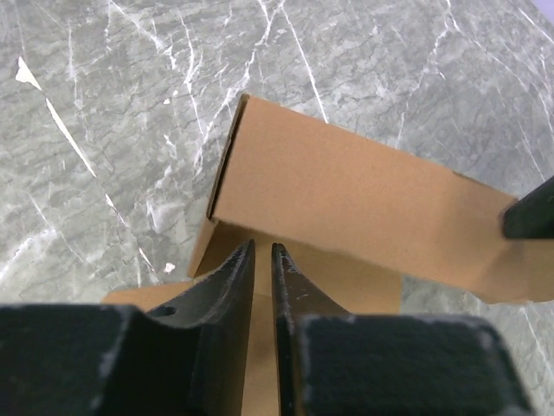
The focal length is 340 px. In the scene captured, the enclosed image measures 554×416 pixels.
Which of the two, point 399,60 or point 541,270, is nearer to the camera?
point 541,270

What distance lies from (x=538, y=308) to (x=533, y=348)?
0.117 ft

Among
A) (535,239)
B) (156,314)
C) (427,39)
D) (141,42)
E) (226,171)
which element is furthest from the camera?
(427,39)

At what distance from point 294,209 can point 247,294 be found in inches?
1.47

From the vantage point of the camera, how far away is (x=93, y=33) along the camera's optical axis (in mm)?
248

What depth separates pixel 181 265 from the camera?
21.0cm

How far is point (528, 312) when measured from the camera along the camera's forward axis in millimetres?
276

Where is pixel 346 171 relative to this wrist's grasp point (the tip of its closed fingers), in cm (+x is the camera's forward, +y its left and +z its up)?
(-0.8, -3.5, 3.4)

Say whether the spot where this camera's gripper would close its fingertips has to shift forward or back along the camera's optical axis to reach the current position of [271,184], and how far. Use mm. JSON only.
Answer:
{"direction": "back", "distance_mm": 18}

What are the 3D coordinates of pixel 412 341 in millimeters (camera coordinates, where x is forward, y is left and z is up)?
(32, -13, -12)

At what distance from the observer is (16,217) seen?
193 millimetres

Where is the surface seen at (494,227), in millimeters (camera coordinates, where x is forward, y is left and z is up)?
(157, -103, -8)

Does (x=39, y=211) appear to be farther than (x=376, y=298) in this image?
No

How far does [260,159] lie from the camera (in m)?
0.133

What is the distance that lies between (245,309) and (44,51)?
0.242 m

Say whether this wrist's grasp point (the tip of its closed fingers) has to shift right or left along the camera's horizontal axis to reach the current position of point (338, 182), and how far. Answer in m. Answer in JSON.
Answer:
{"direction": "right", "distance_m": 0.032}

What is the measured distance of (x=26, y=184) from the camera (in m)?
0.200

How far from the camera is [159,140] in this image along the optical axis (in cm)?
23.4

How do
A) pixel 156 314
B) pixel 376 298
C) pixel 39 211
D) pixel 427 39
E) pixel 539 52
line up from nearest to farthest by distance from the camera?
1. pixel 156 314
2. pixel 39 211
3. pixel 376 298
4. pixel 427 39
5. pixel 539 52

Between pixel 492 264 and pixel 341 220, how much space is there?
0.079 metres

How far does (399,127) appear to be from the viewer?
30.5 cm

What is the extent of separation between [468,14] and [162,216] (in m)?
0.434

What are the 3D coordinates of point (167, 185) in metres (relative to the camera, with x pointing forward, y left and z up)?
(0.225, 0.072, 0.016)

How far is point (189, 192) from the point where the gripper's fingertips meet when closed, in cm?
9.9

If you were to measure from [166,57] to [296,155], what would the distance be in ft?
0.591

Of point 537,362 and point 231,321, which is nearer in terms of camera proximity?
point 231,321

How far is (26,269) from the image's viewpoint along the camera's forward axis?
185mm
